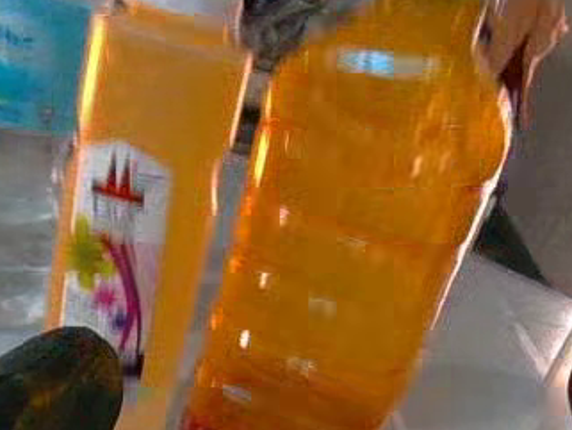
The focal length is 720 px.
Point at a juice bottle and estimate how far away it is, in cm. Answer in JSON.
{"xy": [384, 125], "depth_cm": 16.0}
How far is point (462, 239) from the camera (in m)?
0.166
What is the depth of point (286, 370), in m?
0.188
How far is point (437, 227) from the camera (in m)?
0.163
